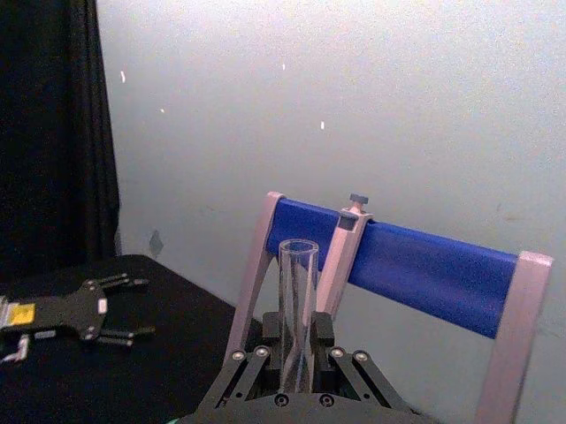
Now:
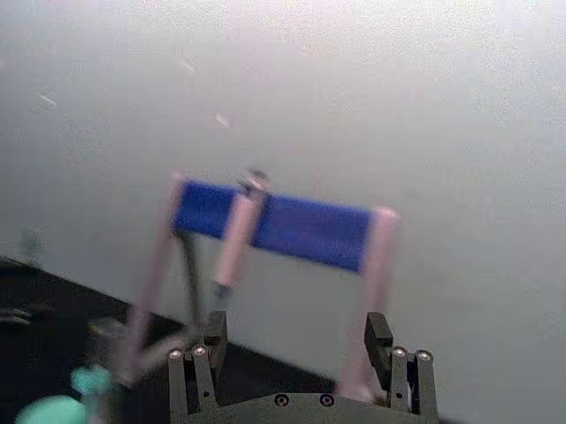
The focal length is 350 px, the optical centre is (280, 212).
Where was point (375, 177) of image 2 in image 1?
[515, 192]
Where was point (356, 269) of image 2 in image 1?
[483, 330]
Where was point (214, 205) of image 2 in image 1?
[307, 228]
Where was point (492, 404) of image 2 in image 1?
out of view
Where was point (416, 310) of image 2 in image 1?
out of view
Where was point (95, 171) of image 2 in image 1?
[201, 176]
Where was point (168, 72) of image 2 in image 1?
[264, 73]
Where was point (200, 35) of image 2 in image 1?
[295, 28]
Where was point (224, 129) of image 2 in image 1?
[322, 132]
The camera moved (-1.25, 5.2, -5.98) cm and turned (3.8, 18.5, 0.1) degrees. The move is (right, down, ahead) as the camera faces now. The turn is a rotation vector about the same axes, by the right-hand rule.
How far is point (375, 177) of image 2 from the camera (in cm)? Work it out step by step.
In image 1: (515, 192)
Lens distortion: small
With the camera's turn undone = (515, 192) rotated by (-3.8, -18.5, -0.1) degrees = (376, 216)
Parallax in y = 216 - 177 = 39 px
Pixels from centre = 216 - 212 = 4 px
Depth = (focal length × move down - pixels from centre × move ahead) / parallax = (350 × 5.2 - 4 × (-5.98)) / 39 = (1820 - (-23.92)) / 39 = 1843.92 / 39 = 47.3 cm
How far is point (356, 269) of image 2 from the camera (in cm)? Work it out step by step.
In image 1: (483, 330)
Lens distortion: small
With the camera's turn undone = (483, 330) rotated by (-3.8, -18.5, -0.1) degrees = (355, 341)
Parallax in y = 341 - 269 = 72 px
Pixels from centre = 341 - 212 = 129 px
Depth = (focal length × move down - pixels from centre × move ahead) / parallax = (350 × 5.2 - 129 × (-5.98)) / 72 = (1820 - (-771.42)) / 72 = 2591.42 / 72 = 36.0 cm
